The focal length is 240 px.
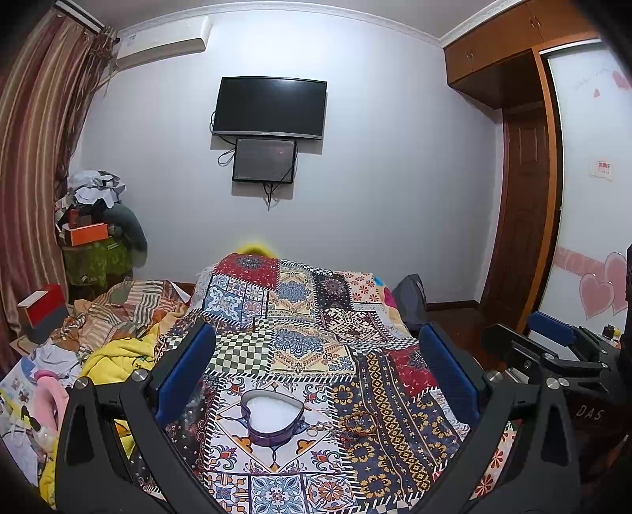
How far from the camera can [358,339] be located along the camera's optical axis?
70.1cm

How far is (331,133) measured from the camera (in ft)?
4.997

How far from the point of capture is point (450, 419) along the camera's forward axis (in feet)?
0.928

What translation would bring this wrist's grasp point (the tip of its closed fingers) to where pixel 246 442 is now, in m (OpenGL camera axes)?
(-0.103, -0.240, -0.136)

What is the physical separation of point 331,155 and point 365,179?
29.5 centimetres

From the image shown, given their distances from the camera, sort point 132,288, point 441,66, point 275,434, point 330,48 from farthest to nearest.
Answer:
point 441,66
point 330,48
point 132,288
point 275,434

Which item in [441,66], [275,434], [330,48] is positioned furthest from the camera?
[441,66]

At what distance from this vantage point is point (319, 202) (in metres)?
1.641

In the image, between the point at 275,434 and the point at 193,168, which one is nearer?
the point at 275,434

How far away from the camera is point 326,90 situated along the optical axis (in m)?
1.376

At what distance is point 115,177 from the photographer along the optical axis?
46.42 inches

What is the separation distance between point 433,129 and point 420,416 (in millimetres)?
1966

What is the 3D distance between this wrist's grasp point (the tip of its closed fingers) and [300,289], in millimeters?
789

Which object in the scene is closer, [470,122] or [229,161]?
[229,161]

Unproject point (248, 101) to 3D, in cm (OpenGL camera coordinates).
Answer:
(-45.4, 101.2, -132.5)

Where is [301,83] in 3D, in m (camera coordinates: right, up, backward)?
(-0.108, 1.158, -1.341)

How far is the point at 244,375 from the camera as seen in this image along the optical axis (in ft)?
1.323

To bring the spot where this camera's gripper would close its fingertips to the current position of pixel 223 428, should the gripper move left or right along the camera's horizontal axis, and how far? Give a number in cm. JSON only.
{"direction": "left", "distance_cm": 14.3}

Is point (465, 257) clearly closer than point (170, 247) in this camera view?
No

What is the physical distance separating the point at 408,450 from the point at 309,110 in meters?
1.706

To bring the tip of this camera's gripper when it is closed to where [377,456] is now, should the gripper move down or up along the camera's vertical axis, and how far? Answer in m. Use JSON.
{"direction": "down", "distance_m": 0.252}

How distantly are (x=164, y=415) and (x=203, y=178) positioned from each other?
169.7 cm

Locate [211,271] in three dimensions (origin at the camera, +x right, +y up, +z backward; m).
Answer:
(-0.392, -0.061, -0.844)

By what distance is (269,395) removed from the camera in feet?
1.125

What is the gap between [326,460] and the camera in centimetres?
25.4

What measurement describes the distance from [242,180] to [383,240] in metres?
1.094

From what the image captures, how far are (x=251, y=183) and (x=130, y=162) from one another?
1009 millimetres
